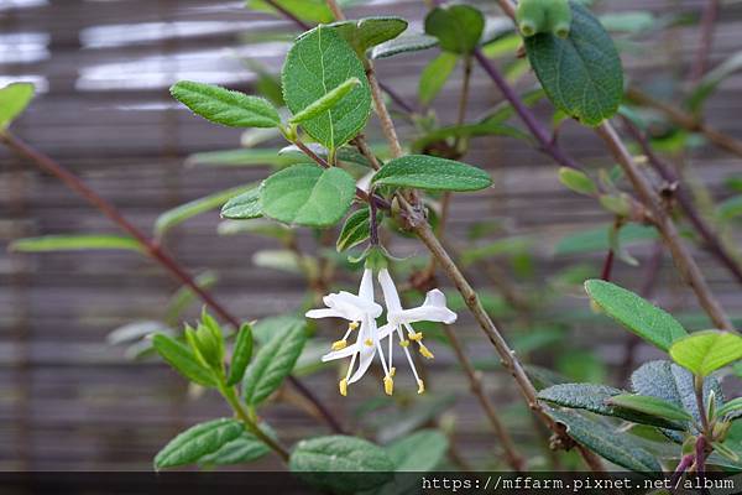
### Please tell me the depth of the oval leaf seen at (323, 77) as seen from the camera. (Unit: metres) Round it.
Roughly 0.17 metres.

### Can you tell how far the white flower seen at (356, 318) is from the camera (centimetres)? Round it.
Somewhere near 18 centimetres.

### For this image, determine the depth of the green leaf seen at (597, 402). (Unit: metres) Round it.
0.17 metres or so.

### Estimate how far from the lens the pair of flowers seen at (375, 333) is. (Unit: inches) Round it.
Roughly 7 inches from the viewpoint.

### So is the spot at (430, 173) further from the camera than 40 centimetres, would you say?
Nope

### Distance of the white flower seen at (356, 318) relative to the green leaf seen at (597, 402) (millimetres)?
About 37 millimetres.

